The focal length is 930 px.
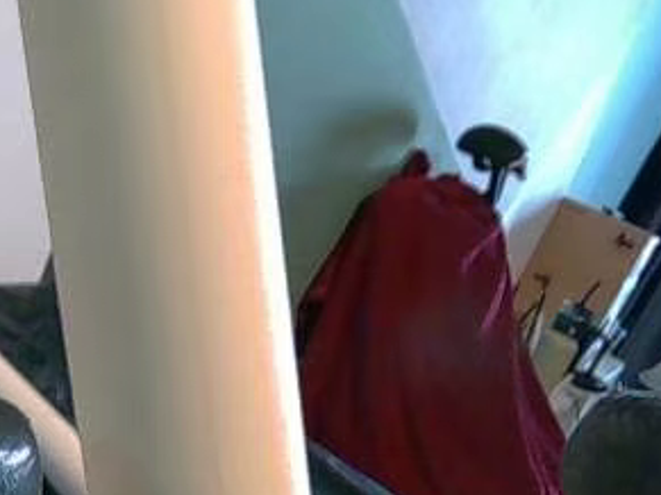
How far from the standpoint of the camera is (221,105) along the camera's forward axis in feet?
0.358

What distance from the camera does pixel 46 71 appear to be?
108mm

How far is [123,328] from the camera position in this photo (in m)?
0.107

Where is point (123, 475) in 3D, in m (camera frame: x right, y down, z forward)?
(-0.024, 0.027, 0.105)

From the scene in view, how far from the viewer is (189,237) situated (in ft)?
0.352

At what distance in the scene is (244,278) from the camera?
111 millimetres

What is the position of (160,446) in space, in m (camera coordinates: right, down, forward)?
(-0.020, 0.023, 0.105)

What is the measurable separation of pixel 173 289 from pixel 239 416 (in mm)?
17

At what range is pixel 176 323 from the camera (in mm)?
107

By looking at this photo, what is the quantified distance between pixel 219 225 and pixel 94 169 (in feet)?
0.052

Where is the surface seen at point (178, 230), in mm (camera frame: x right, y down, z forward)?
(-18, -2, 107)

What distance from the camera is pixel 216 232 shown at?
10.9cm

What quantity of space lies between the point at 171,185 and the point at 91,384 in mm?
26

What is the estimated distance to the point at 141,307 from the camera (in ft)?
0.350

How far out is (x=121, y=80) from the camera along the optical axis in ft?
0.346
